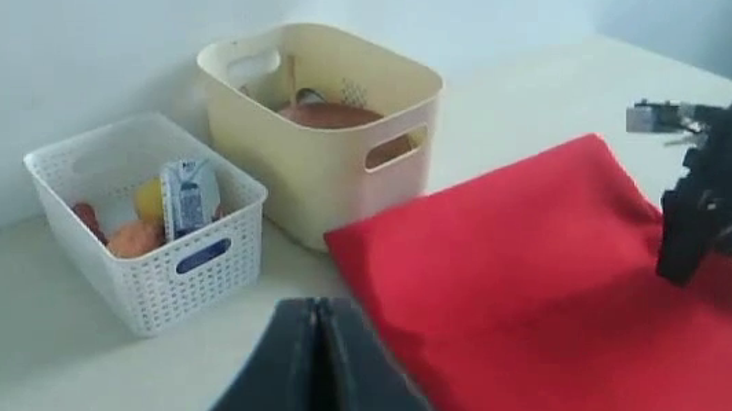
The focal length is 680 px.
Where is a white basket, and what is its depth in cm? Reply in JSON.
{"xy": [99, 167], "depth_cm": 70.2}
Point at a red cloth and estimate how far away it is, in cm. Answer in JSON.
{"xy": [600, 380], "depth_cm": 51.2}
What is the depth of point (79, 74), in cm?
66.9
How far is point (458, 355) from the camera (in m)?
0.535
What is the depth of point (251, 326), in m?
0.573
